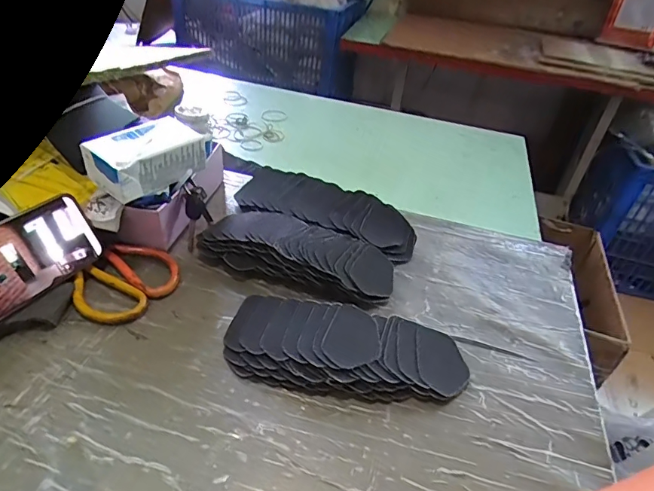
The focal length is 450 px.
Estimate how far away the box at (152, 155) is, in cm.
47.9
